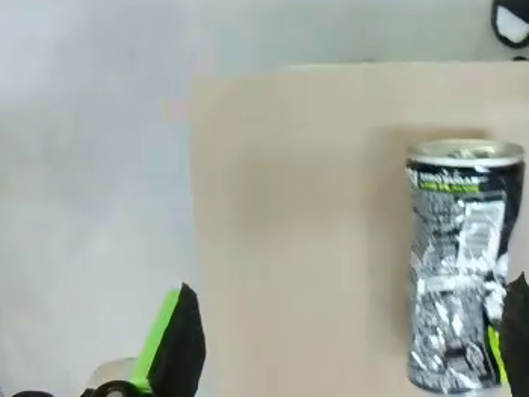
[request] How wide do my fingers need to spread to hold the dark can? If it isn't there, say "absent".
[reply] 4.1 cm
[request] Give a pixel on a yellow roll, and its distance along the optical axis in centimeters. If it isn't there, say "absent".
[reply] absent
